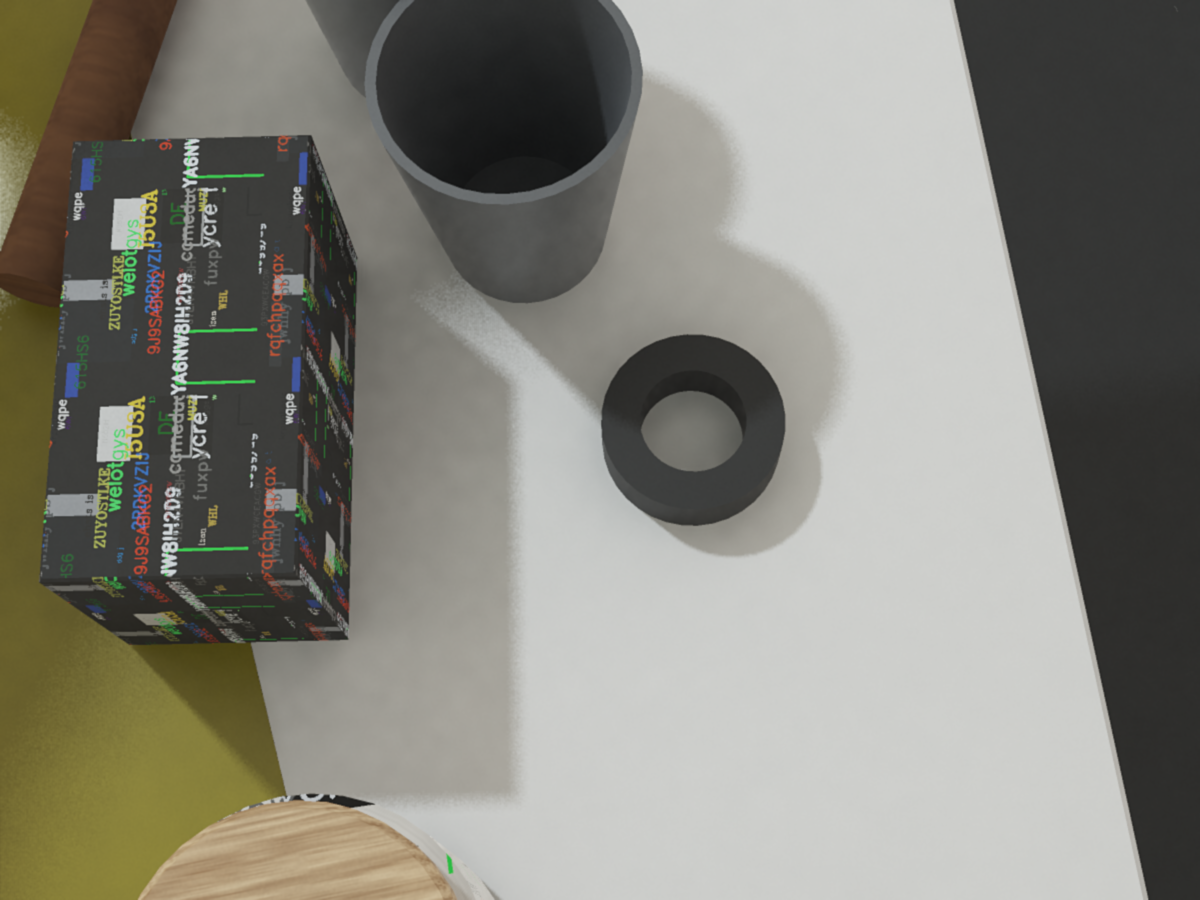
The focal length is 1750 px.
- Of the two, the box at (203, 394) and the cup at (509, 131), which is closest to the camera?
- The box is closer to the camera.
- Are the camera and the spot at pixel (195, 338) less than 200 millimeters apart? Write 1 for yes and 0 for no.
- 0
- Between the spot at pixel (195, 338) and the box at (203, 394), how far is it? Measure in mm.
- ~16 millimeters
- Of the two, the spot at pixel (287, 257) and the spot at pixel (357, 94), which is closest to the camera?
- That's the spot at pixel (287, 257).
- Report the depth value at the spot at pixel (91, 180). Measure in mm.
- Somewhere near 478 millimeters.
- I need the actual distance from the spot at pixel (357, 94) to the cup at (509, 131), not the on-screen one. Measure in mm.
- Roughly 61 millimeters.
